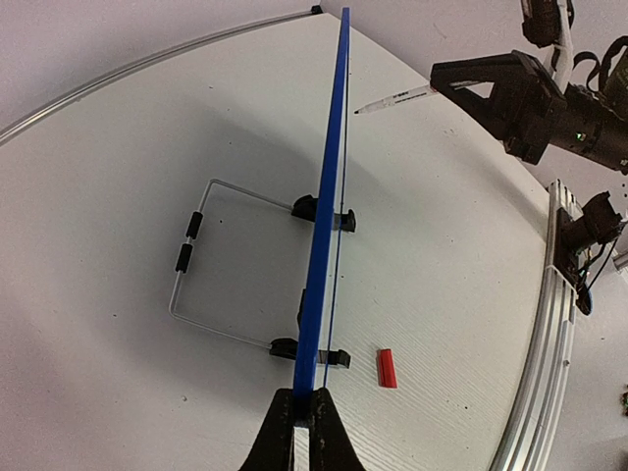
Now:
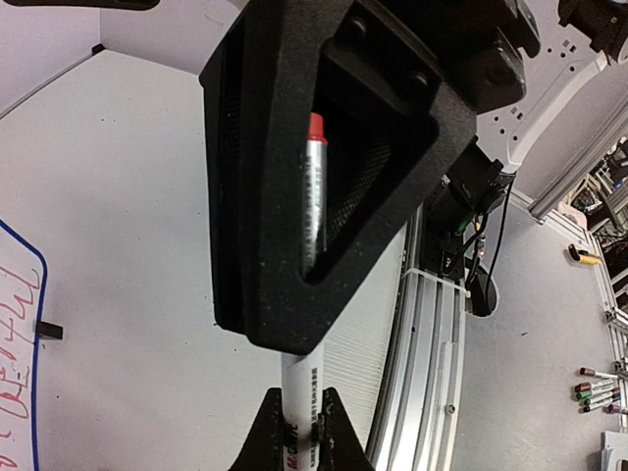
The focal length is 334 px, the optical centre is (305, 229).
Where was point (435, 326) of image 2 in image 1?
[561, 308]
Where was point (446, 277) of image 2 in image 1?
[568, 279]
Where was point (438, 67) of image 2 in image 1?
moved
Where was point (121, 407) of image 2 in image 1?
[394, 299]
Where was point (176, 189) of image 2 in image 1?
[420, 154]
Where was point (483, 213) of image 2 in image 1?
[603, 243]
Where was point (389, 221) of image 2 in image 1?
moved
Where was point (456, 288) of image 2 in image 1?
[572, 289]
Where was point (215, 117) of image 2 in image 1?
moved
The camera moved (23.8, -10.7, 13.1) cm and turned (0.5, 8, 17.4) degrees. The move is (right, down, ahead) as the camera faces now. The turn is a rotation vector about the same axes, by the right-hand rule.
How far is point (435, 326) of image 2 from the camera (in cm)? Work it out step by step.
Match in image 1: (561, 308)
Lens distortion: too large to triangulate
Estimated depth ≈ 37.9 cm
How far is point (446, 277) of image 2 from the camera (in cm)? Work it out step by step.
Match in image 1: (568, 279)
Lens distortion: too large to triangulate
Estimated depth ≈ 42.7 cm
